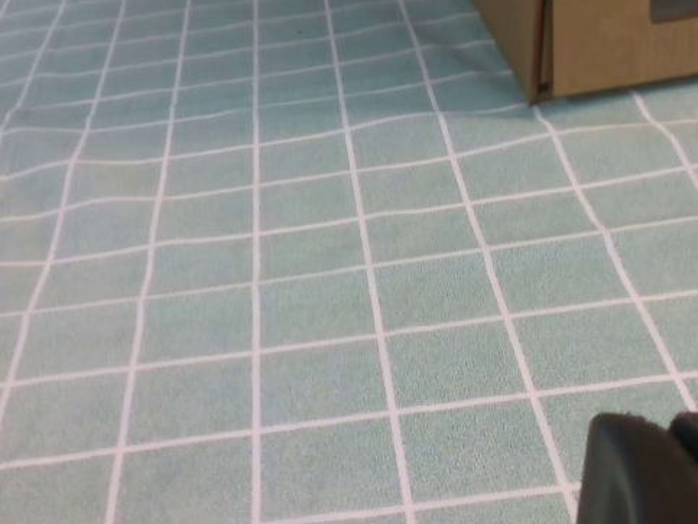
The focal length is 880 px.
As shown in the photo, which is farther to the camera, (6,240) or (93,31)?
(93,31)

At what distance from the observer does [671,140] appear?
16.42 inches

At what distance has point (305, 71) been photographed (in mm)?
526

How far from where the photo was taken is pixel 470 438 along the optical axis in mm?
293

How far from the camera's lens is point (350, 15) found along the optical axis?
581 millimetres

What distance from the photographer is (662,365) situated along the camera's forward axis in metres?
0.309

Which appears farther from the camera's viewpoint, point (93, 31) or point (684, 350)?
point (93, 31)

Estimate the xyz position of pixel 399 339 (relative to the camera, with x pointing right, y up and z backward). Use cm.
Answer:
(1.9, -3.0, -33.5)

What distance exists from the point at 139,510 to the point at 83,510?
0.065 ft

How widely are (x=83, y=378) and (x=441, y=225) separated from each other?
16.4 centimetres

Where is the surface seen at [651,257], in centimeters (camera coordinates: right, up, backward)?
(11.9, 0.2, -35.4)

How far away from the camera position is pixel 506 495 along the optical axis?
27.4cm

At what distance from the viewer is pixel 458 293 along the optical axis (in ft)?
1.153

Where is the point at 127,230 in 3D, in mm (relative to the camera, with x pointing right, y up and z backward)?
(-105, 15, -417)

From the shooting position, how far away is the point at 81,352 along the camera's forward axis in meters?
0.350

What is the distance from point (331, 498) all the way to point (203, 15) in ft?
1.399

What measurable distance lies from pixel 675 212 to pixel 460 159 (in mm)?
102

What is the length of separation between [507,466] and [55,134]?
0.338 m

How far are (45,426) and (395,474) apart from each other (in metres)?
0.132

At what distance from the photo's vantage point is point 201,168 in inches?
17.83

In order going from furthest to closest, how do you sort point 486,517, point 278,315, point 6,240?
1. point 6,240
2. point 278,315
3. point 486,517

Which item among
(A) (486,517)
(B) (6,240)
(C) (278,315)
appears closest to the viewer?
(A) (486,517)

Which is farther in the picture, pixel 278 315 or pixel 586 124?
pixel 586 124
